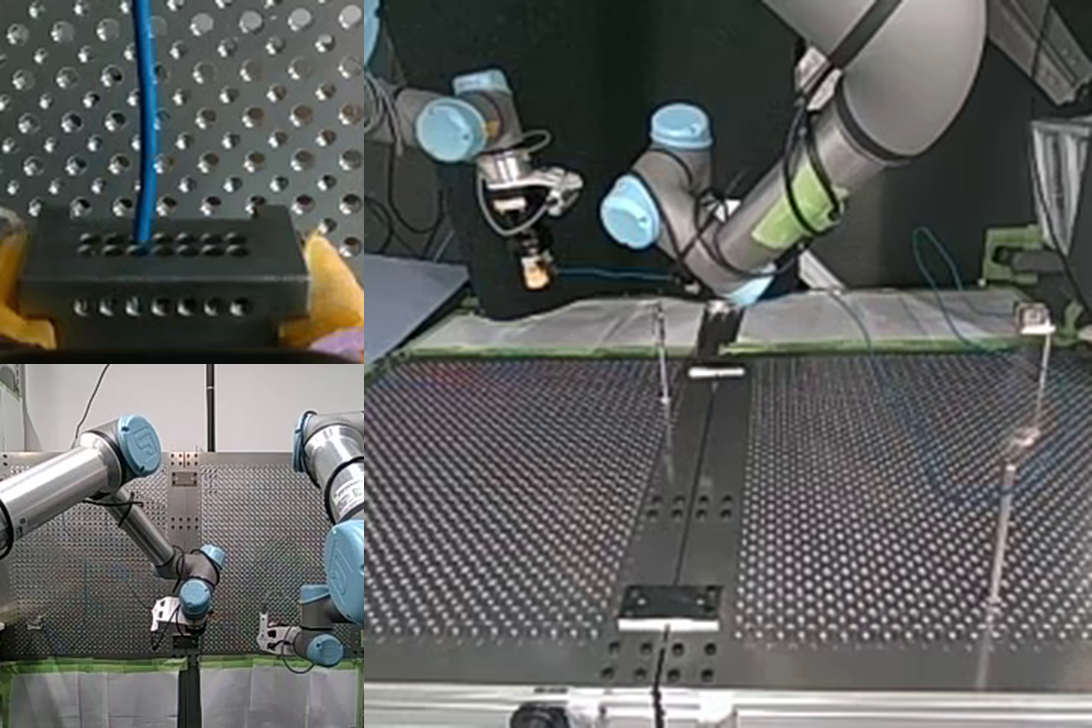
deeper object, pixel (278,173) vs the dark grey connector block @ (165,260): Pixel (278,173)
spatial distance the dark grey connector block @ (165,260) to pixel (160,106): 9 inches
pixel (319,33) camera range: 13 inches
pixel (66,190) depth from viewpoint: 14 inches
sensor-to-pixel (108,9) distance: 13 inches
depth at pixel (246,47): 13 inches
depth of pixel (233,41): 13 inches
